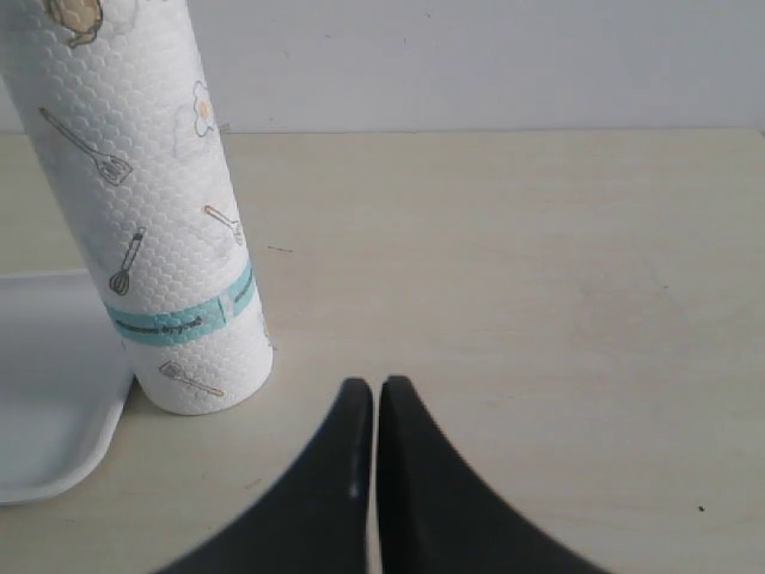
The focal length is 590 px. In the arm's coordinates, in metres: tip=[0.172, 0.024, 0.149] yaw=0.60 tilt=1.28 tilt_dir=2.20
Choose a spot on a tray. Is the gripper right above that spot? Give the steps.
Tray: at (65, 373)
Going straight down, the gripper lands: below the picture
Gap right in the picture: about -0.207 m
Gap up in the picture: about 0.181 m
Picture right, in the arm's axes = (cos(yaw), sin(yaw)) = (cos(0.60), sin(0.60)) = (0.825, 0.565)
Picture up, in the arm's axes = (-sin(yaw), cos(yaw)) = (-0.565, 0.825)
Move = gap right * picture right + gap up * picture up = -0.207 * (0.825, 0.565) + 0.181 * (-0.565, 0.825) = (-0.273, 0.032) m
New position = tip + move = (0.172, 0.024) + (-0.273, 0.032) = (-0.101, 0.056) m
Length of the move = sqrt((-0.273)^2 + 0.032^2) = 0.275 m
Lined up (within 0.02 m)? 0.275 >= 0.02, so no
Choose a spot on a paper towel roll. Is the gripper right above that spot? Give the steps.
Paper towel roll: at (104, 77)
Going straight down, the gripper lands: below the picture
Gap right in the picture: about -0.104 m
Gap up in the picture: about 0.150 m
Picture right, in the arm's axes = (cos(yaw), sin(yaw)) = (cos(0.60), sin(0.60)) = (0.825, 0.565)
Picture up, in the arm's axes = (-sin(yaw), cos(yaw)) = (-0.565, 0.825)
Move = gap right * picture right + gap up * picture up = -0.104 * (0.825, 0.565) + 0.150 * (-0.565, 0.825) = (-0.171, 0.065) m
New position = tip + move = (0.172, 0.024) + (-0.171, 0.065) = (0.001, 0.089) m
Length of the move = sqrt((-0.171)^2 + 0.065^2) = 0.183 m
Lined up (within 0.02 m)? 0.183 >= 0.02, so no
